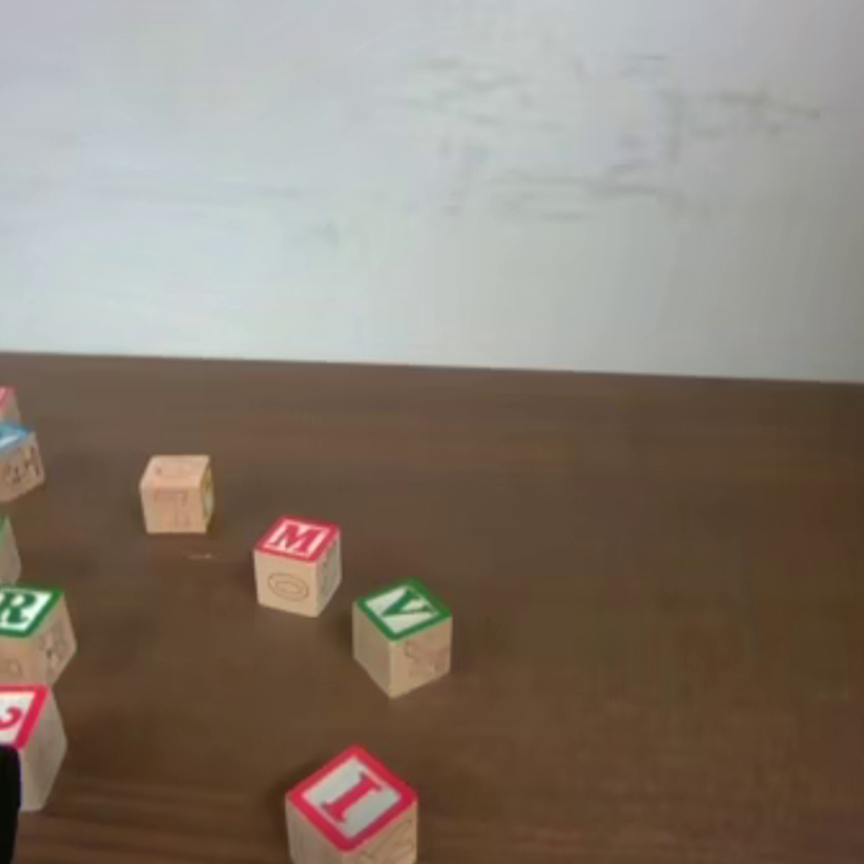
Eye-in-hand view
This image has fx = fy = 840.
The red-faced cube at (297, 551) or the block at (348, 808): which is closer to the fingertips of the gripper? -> block
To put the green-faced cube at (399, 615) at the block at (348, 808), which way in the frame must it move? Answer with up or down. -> down
